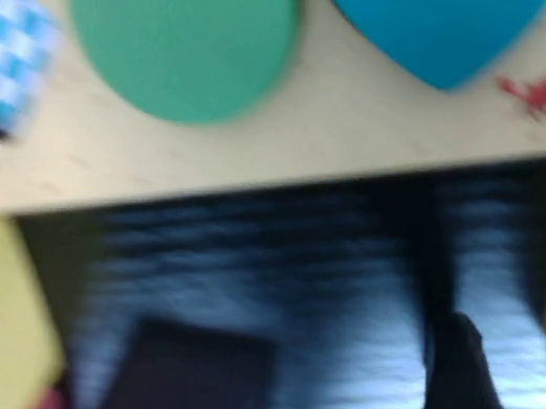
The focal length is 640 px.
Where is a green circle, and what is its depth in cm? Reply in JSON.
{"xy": [187, 24], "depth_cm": 9.3}
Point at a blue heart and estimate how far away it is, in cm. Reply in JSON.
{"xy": [441, 4], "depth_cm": 8.8}
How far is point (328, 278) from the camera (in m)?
0.122
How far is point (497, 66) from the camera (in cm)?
9.7
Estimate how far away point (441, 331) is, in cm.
10.4
